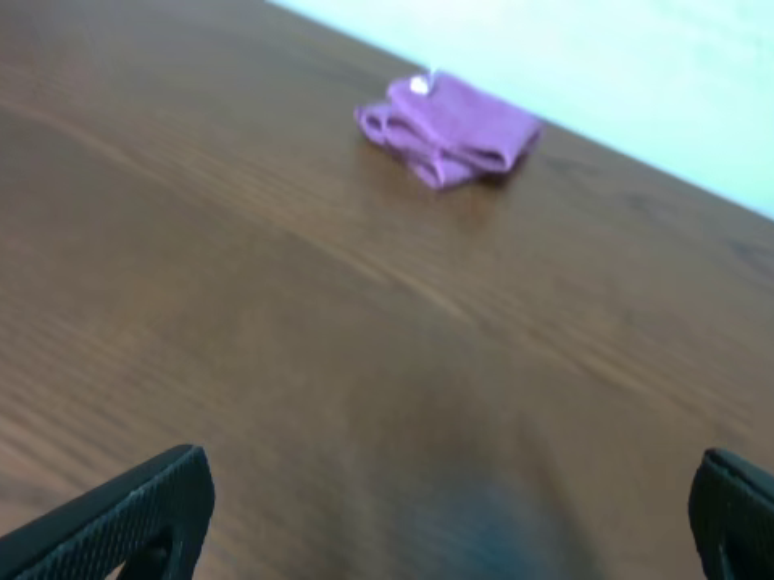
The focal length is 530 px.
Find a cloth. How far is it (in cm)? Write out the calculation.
Position in the image: (449, 128)
Edge pixels: (383, 102), (513, 166)
Size in pixels = sqrt((513 - 383)^2 + (166 - 102)^2) = 145 px
Physical size: about 12.2 cm
Depth = focal length * physical size / size in pixels = 530 * 12.2 / 145 = 44.6 cm
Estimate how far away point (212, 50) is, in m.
0.484
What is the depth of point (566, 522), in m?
0.253
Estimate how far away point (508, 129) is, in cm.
45.0
